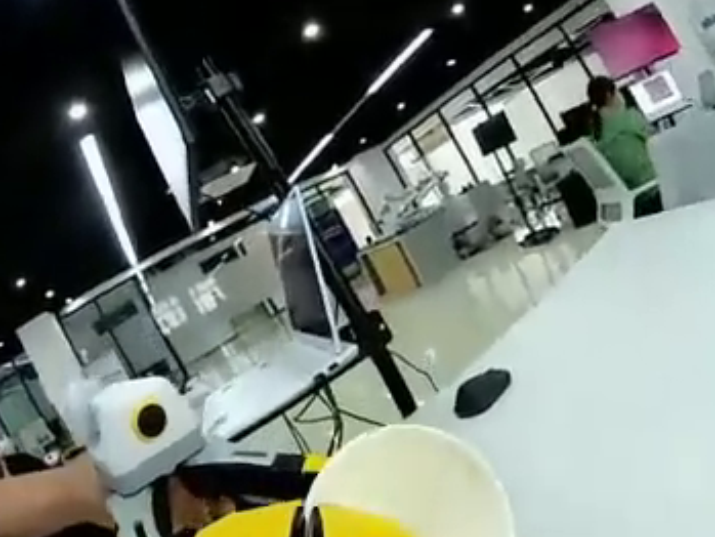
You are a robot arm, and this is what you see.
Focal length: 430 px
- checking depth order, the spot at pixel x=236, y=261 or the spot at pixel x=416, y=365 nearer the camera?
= spot at pixel x=416, y=365
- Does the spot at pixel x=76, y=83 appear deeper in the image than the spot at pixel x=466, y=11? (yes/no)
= No.
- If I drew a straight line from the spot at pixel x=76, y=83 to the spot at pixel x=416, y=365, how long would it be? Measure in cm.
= 306
